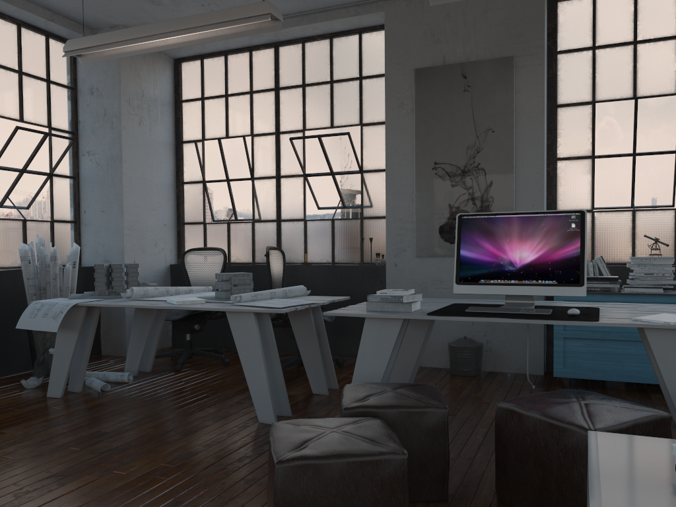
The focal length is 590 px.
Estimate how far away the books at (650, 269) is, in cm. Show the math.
Opposite edges: (630, 269), (675, 269)
Real span ≈ 34.5 cm
Span in the image = 675 − 630 = 45 px
Distance from the camera = focal length × real span / span in the image = 590 × 34.5 / 45 = 452.3 cm
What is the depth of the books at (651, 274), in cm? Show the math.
Opposite edges: (629, 274), (673, 273)
Real span ≈ 33.4 cm
Span in the image = √((673 − 629)² + (274 − 273)²) = 44 px
Distance from the camera = focal length × real span / span in the image = 590 × 33.4 / 44 = 447.9 cm
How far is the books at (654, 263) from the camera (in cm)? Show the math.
Opposite edges: (630, 262), (673, 262)
Real span ≈ 33.1 cm
Span in the image = 673 − 630 = 43 px
Distance from the camera = focal length × real span / span in the image = 590 × 33.1 / 43 = 454.2 cm
